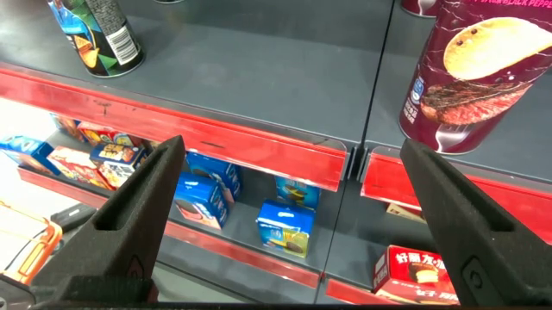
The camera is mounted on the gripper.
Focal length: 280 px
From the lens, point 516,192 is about 20.5 centimetres away.
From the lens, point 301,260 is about 54.4 centimetres away.
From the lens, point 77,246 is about 7.0 centimetres away.
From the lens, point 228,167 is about 55.1 centimetres away.
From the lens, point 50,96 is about 33.2 centimetres away.
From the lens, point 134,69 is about 31.7 centimetres away.
